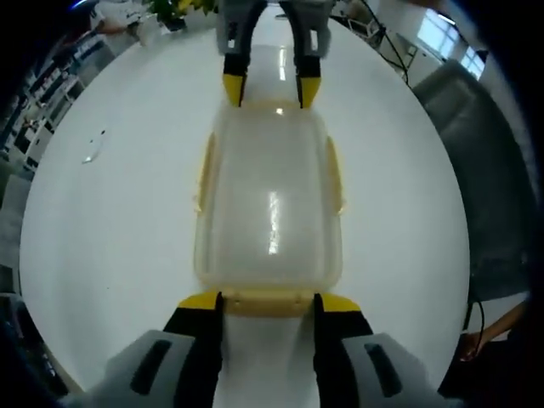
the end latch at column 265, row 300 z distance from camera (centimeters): 10.9
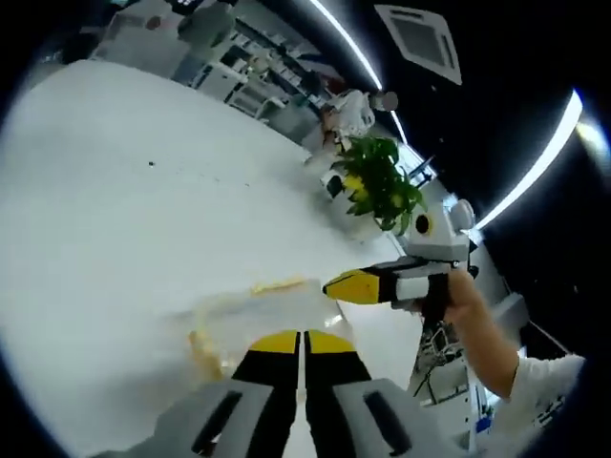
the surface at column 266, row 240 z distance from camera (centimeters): 35.0
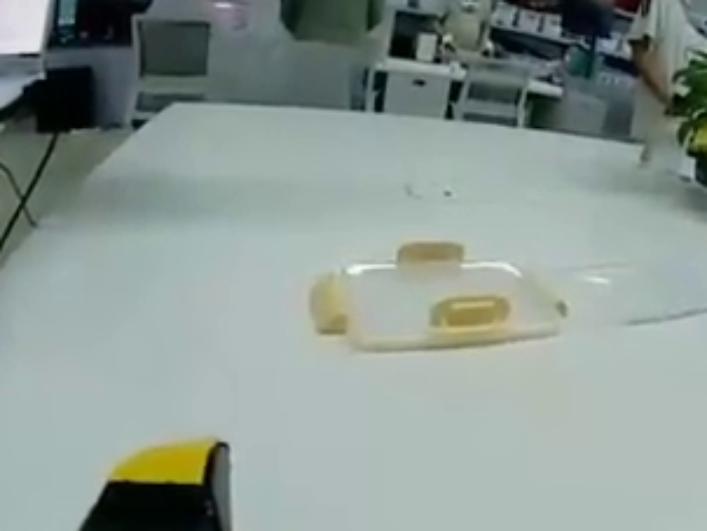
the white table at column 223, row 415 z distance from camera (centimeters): 27.5
